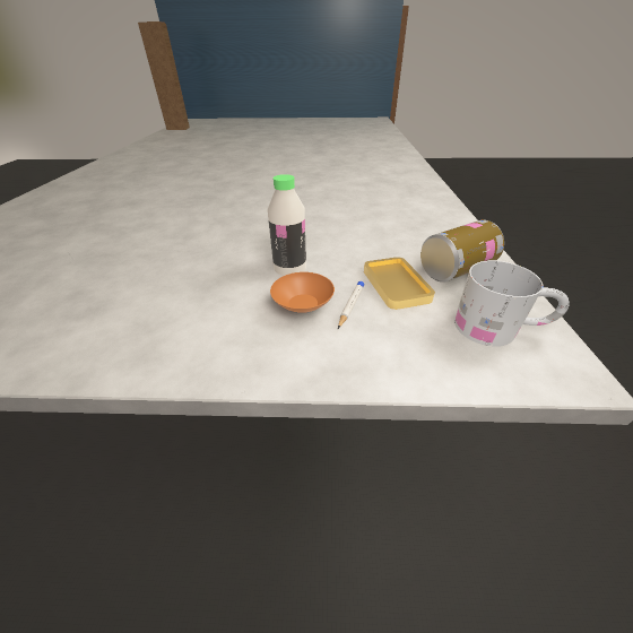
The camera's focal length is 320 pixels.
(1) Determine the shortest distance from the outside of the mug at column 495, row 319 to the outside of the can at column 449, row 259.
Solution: 0.047 metres
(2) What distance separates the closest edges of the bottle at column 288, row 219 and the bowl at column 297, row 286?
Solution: 0.036 metres
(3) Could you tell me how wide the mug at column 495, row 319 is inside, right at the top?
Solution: 0.076 metres
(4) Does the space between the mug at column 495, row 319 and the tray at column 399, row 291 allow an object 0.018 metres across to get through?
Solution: yep
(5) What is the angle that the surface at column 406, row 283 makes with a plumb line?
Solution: 90 deg
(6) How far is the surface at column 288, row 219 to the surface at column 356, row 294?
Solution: 0.147 metres
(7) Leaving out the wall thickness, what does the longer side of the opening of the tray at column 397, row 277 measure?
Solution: 0.103 metres
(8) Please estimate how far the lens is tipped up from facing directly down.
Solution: 50 deg
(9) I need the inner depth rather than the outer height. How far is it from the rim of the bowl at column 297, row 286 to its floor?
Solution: 0.024 metres
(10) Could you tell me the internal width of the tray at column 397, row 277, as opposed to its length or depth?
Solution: 0.059 metres
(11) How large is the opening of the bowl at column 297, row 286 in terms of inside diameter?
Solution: 0.087 metres
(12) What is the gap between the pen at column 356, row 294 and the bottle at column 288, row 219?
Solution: 0.096 metres
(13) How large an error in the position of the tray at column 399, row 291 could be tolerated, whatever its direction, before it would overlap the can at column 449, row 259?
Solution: 0.018 metres
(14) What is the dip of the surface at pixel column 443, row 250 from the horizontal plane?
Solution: 89 deg
